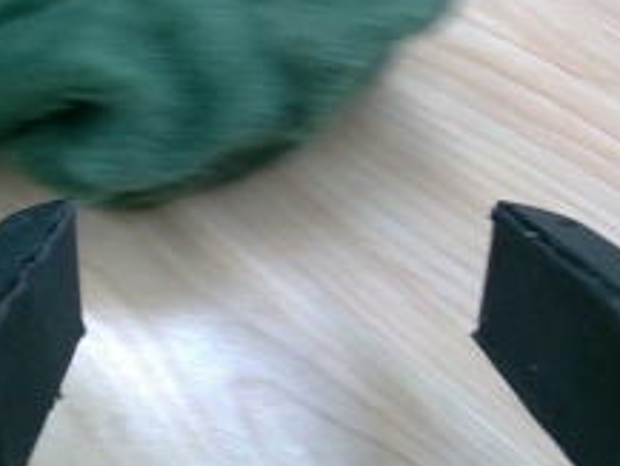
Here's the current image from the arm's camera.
(1) Estimate the camera's range to point (44, 132).
A) 119 millimetres B) 78 millimetres
Solution: A
(2) I need to know which is nearer the camera, point (458, 290) or point (35, 95).
A) point (35, 95) B) point (458, 290)
Solution: A
(3) i need the depth for point (550, 141)
A) 323 millimetres B) 173 millimetres
Solution: B
(4) how far away is point (192, 72) from the camera in this shot
A) 73 millimetres B) 109 millimetres
Solution: B
(5) Estimate the real-world distance between point (401, 15) and point (550, 141).
A) 74 millimetres B) 38 millimetres
Solution: A
